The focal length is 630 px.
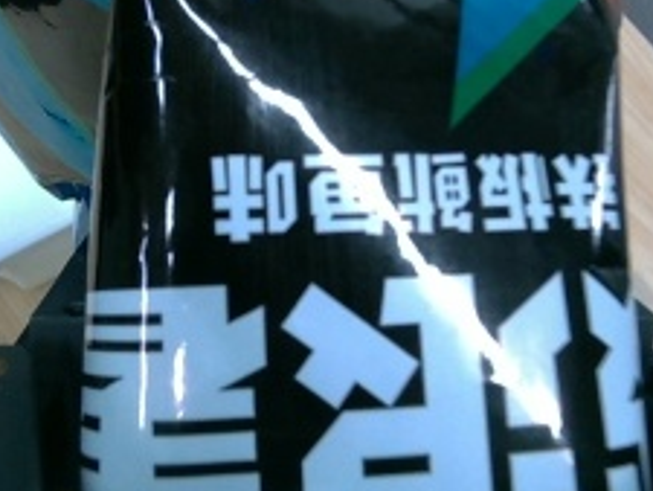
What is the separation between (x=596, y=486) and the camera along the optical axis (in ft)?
0.215

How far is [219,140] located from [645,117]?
1.425 feet

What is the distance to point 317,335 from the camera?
61 mm

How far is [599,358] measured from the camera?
0.218 ft

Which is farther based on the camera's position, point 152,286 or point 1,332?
point 1,332

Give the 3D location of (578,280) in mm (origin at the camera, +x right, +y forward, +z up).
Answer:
(25, 66, -3)

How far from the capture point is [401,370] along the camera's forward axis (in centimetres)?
6.2

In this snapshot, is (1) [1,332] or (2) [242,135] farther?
(1) [1,332]

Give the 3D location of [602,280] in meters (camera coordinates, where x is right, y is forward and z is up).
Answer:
(0.027, 0.066, -0.003)

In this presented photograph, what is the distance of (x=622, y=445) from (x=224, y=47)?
56mm

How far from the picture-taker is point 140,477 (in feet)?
0.193

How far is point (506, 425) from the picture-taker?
6.4cm

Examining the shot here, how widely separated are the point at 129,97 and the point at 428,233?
0.032 meters

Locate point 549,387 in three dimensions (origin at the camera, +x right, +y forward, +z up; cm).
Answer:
(2.2, 6.5, -1.4)

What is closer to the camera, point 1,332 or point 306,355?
point 306,355

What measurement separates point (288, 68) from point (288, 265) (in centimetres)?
1.9

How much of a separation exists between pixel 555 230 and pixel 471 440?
0.072 feet

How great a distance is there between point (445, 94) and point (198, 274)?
30 mm

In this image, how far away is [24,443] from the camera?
6.0cm

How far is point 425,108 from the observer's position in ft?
0.203

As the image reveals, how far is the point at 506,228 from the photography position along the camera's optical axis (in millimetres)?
64
